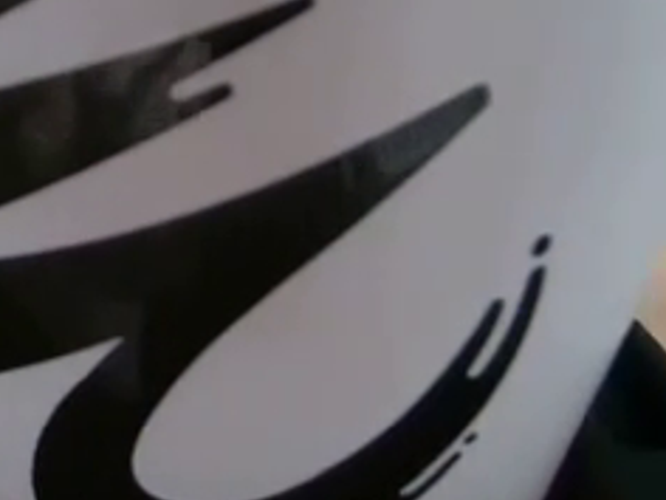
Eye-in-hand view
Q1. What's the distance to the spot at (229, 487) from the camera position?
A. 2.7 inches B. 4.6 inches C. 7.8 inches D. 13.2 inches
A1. A

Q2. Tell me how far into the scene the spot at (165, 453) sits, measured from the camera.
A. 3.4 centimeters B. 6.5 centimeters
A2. B

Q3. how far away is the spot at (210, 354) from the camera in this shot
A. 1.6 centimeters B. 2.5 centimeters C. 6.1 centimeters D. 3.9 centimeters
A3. C

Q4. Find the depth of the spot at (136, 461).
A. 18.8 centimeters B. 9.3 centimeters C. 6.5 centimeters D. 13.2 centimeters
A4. C

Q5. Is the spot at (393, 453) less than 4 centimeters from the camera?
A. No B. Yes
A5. A

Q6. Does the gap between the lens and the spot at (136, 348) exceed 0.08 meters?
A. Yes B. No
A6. B

